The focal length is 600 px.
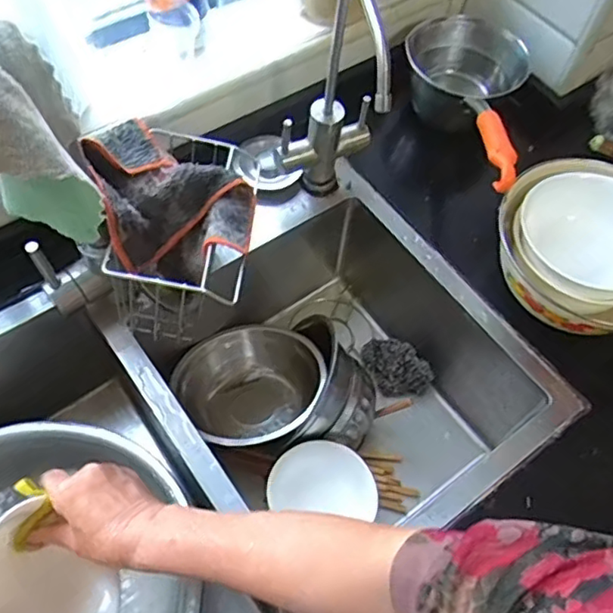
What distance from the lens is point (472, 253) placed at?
68.2 centimetres

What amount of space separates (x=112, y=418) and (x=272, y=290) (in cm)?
27.0

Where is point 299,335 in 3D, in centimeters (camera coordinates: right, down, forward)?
(-0.9, 3.6, 74.5)

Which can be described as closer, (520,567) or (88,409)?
(520,567)

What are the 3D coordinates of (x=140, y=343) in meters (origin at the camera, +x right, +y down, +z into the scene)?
(-0.169, 0.037, 0.613)

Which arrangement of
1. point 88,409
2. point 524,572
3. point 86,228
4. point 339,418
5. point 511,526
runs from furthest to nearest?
1. point 88,409
2. point 339,418
3. point 86,228
4. point 511,526
5. point 524,572

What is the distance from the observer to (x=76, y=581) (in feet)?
1.856

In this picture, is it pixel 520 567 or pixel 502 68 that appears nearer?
pixel 520 567

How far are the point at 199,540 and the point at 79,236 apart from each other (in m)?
0.237

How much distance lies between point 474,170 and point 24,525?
620 mm

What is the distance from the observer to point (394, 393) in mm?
789

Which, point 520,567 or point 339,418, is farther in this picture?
point 339,418

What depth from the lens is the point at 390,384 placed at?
788mm

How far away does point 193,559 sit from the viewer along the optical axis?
446 mm

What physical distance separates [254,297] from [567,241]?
0.407 m

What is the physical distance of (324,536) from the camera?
0.417m

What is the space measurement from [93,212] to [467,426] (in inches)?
21.96

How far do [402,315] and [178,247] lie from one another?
1.111 ft

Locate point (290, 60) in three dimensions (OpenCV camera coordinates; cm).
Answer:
(-1.9, -28.6, 70.2)

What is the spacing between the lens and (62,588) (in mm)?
562

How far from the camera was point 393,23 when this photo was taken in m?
0.724

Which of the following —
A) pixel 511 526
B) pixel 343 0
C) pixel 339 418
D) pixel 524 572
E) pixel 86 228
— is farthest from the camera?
pixel 339 418

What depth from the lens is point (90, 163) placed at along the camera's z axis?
19.58 inches
